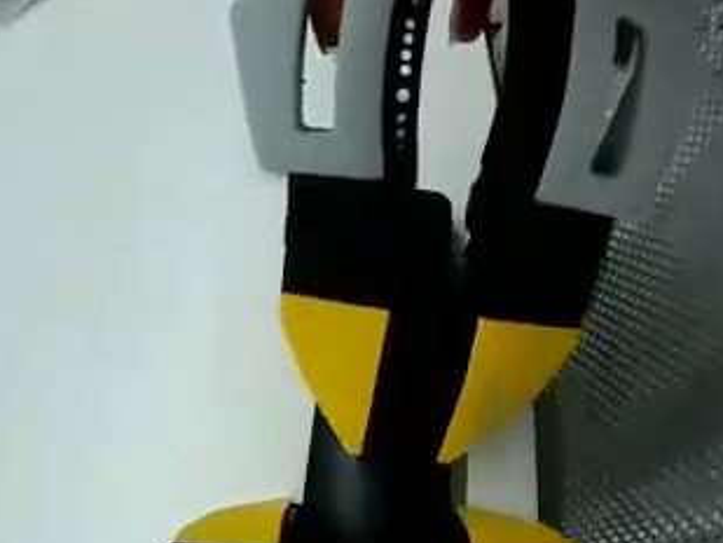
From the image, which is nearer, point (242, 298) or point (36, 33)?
point (242, 298)

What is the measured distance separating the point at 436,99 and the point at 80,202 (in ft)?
0.58

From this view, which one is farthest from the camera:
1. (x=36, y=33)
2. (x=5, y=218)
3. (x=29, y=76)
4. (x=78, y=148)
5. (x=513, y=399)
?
(x=36, y=33)

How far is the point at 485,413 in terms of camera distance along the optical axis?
0.11 metres

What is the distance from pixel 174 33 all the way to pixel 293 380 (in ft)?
0.85

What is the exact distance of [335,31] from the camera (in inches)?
3.06

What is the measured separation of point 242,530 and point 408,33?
0.10 m

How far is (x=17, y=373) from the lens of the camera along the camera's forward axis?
0.15 m

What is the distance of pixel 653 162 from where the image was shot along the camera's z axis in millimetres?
77

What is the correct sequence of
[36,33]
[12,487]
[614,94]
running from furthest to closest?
1. [36,33]
2. [12,487]
3. [614,94]

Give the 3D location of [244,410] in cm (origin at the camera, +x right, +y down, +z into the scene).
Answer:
(-3.7, 4.3, 14.7)

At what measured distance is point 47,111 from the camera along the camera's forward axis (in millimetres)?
250

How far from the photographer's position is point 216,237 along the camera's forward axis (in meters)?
0.19

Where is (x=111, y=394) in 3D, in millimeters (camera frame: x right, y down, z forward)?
(-86, 42, 150)

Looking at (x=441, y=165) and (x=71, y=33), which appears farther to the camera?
(x=71, y=33)

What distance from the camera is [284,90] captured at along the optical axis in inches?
3.08

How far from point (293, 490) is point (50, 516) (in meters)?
0.09

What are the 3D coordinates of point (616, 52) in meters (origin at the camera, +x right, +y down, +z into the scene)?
(0.042, -0.036, 0.068)

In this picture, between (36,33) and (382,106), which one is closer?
(382,106)

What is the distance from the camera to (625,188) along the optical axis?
8.0cm

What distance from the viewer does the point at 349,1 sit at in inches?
2.72

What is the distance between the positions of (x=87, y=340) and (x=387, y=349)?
12.3 cm

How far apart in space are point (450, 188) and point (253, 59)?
0.13 m
